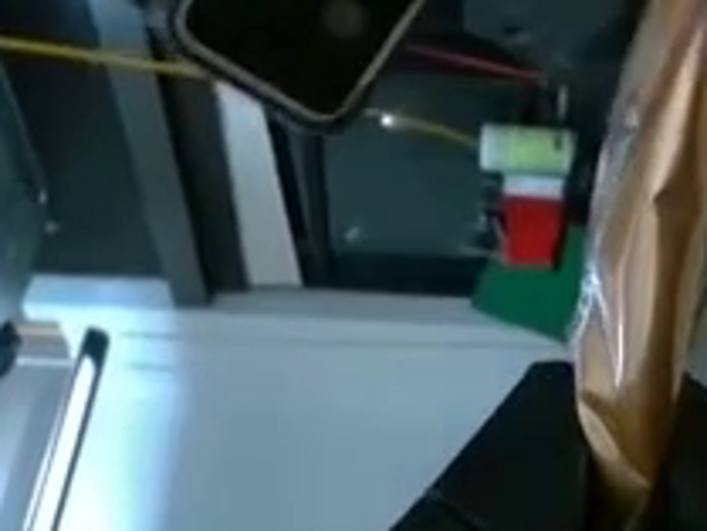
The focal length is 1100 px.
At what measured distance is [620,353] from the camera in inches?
3.31

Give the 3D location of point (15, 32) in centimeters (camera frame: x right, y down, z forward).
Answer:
(-112.1, -79.2, 384.6)

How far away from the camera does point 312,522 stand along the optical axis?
416.3 cm

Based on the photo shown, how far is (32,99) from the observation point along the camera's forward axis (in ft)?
13.326

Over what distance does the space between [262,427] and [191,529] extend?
447 mm

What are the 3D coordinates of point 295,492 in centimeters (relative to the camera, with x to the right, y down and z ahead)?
(-19.7, 84.6, 422.1)

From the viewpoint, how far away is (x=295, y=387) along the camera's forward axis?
14.441ft

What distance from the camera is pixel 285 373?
442.7 cm

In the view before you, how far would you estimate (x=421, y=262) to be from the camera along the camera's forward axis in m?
4.042

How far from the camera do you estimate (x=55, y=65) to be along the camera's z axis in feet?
12.804

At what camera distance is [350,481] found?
165.62 inches

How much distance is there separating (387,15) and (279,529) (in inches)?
160.52

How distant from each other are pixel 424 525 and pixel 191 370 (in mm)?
4473

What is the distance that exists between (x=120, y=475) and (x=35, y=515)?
323mm

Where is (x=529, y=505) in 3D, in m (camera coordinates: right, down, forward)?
(0.011, 0.015, 0.070)

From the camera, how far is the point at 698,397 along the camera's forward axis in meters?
0.089

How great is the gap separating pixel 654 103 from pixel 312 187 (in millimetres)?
3764
